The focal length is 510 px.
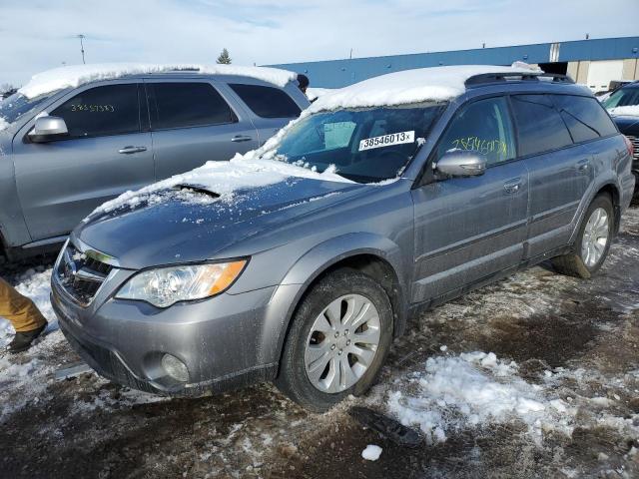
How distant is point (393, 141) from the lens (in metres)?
3.18

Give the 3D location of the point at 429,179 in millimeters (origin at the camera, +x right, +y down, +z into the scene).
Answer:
(655, -359, 3008)

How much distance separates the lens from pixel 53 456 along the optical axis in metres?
2.42

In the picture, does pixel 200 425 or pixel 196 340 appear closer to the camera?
pixel 196 340

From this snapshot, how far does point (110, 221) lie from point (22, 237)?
212 cm

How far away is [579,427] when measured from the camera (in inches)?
101

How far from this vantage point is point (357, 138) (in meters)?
3.43

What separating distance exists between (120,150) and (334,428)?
11.4 feet

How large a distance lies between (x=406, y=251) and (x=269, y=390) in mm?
1125

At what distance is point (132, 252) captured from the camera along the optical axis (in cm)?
236

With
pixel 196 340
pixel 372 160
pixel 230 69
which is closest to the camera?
pixel 196 340

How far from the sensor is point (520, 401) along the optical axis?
2748 mm

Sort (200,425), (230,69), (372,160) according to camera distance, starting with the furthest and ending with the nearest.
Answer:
(230,69)
(372,160)
(200,425)

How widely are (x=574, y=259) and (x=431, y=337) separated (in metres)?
1.81

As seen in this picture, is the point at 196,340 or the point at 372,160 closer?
the point at 196,340

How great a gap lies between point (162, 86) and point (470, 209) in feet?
11.7

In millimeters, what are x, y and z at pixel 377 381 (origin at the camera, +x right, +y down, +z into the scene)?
(342, 833, 2967)

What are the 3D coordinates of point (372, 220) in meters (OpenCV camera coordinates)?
(0.28, -0.10, 2.70)

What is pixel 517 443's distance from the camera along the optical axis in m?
2.46

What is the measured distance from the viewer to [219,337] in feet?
7.26

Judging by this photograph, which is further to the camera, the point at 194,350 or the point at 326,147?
the point at 326,147

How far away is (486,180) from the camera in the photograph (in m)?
3.31

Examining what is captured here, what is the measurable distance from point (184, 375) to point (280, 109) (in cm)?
436
